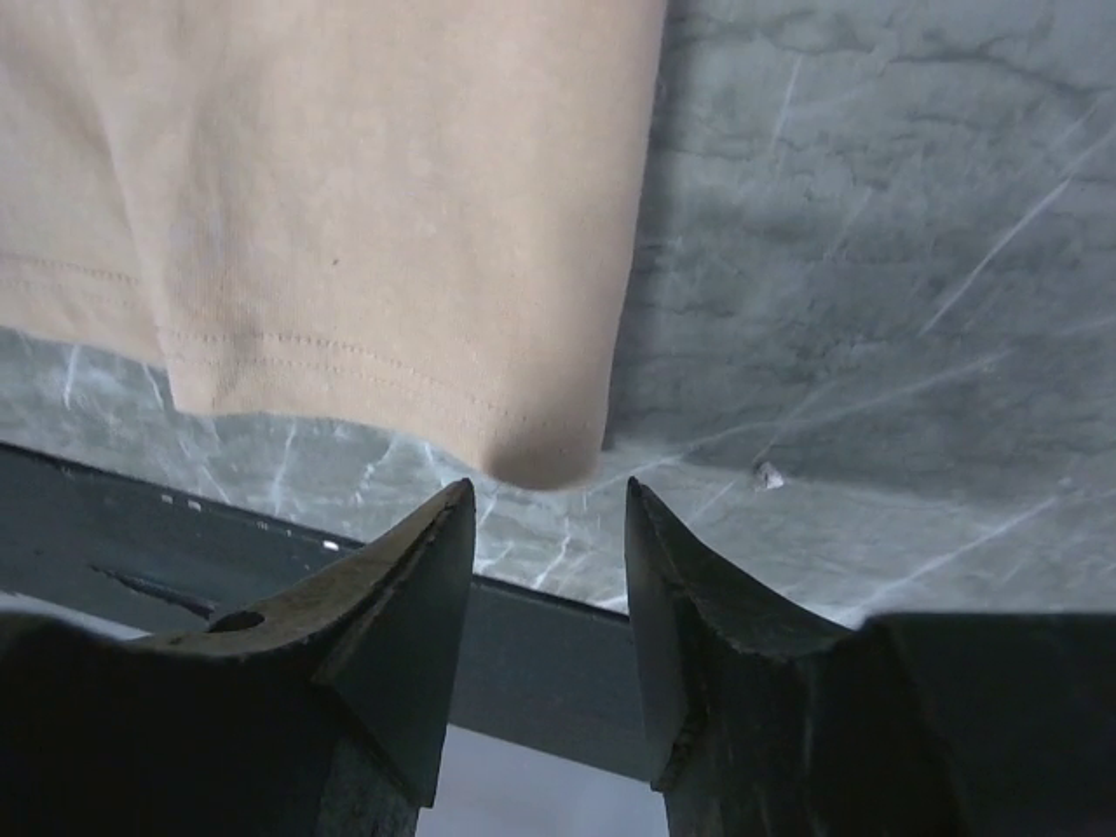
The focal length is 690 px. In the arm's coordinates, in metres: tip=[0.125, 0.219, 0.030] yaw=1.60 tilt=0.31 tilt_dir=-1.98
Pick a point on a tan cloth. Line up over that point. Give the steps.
Tan cloth: pixel (354, 210)
Where the gripper would land: (553, 486)
Error right in the image ≈ -0.041 m
Error up in the image ≈ 0.055 m
Image right, in the arm's axes = (cos(yaw), sin(yaw)) = (cos(1.60), sin(1.60)) = (-0.029, 1.000)
Image up, in the arm's axes = (-sin(yaw), cos(yaw)) = (-1.000, -0.029)
Move = error right × image right + error up × image up = -0.041 × (-0.029, 1.000) + 0.055 × (-1.000, -0.029) = (-0.054, -0.043) m
Target = tip + move = (0.125, 0.219) + (-0.054, -0.043) = (0.071, 0.176) m
Distance to move = √((-0.054)² + (-0.043)²) = 0.069 m
Already lined up (within 0.02 m)? 0.069 ≥ 0.02, so no
